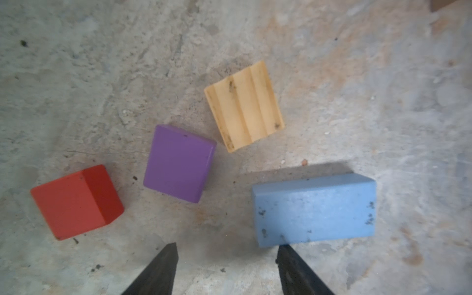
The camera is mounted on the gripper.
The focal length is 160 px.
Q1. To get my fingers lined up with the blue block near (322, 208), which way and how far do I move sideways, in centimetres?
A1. right 4.8 cm

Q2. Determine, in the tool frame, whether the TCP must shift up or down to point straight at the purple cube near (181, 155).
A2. up

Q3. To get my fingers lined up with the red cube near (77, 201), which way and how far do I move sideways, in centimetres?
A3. left 7.6 cm

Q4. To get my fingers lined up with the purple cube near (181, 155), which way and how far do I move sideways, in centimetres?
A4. left 2.1 cm

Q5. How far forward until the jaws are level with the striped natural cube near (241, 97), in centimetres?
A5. ~1.6 cm

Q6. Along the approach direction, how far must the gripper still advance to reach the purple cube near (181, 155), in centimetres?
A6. ~1.0 cm

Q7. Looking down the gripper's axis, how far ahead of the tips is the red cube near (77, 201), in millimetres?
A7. ~6 mm

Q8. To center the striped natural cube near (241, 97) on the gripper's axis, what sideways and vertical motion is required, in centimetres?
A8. right 0.7 cm; up 7.7 cm

